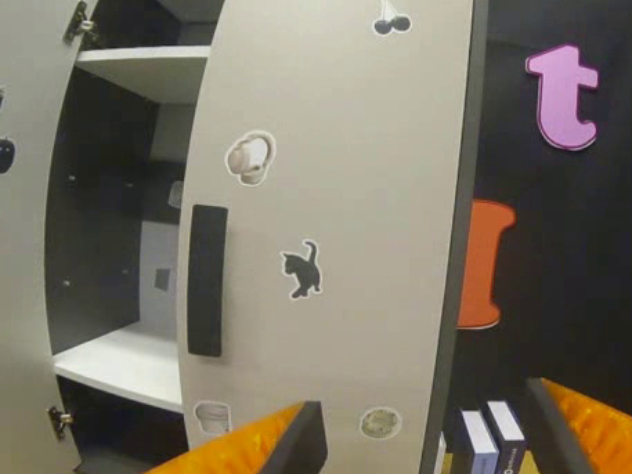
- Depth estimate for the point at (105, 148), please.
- The camera is 655 mm from the point at (105, 148).
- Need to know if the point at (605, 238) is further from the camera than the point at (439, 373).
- yes
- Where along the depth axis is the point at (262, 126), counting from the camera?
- About 409 mm.
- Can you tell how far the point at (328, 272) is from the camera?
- The point at (328, 272) sits about 420 mm away.
